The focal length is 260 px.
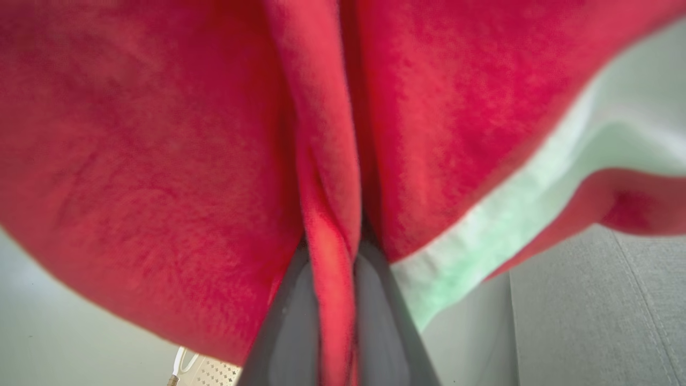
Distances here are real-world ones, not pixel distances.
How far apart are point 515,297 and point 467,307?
6.36 inches

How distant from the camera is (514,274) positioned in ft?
1.411

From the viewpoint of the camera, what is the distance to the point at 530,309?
1.147ft

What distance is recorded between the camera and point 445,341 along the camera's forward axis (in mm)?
503

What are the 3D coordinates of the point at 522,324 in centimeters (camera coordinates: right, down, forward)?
(26.5, 19.2, 36.6)

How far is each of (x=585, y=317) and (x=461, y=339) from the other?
1.006 ft

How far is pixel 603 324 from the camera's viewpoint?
224 millimetres

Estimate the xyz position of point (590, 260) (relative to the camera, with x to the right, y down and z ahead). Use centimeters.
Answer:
(27.0, 7.4, 26.8)

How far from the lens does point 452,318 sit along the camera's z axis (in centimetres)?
53.6

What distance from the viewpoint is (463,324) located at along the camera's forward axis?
20.64 inches

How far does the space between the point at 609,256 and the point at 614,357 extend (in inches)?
3.94

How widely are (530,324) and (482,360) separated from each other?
7.30 inches

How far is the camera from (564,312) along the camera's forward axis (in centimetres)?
27.5

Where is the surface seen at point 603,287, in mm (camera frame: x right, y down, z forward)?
(258, 94, 240)

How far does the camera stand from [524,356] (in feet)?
1.110

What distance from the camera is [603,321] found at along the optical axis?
0.737ft
